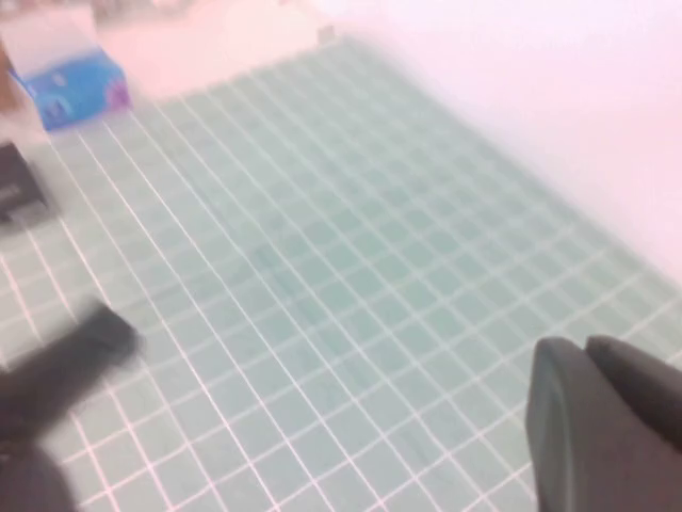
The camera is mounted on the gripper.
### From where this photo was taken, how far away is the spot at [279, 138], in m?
0.814 meters

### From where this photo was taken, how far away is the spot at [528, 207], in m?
0.735 meters

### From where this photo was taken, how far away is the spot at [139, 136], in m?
0.808 meters

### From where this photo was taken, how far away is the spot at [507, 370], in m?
0.582 meters

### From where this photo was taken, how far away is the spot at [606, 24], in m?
0.634 meters

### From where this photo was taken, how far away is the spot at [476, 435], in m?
0.536 meters

